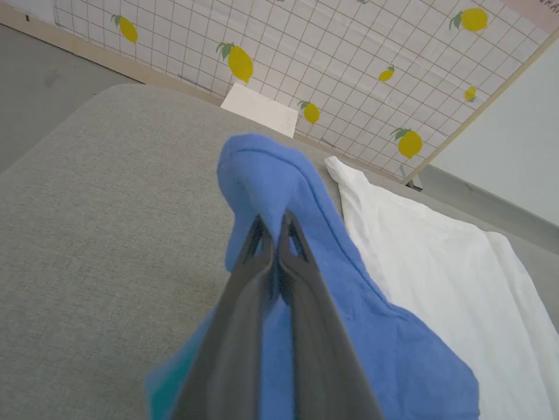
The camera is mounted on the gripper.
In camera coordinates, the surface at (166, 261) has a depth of 0.247 m.
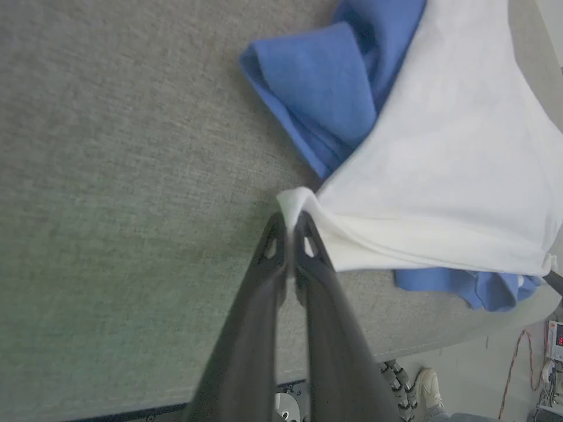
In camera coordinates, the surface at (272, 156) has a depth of 0.115 m.
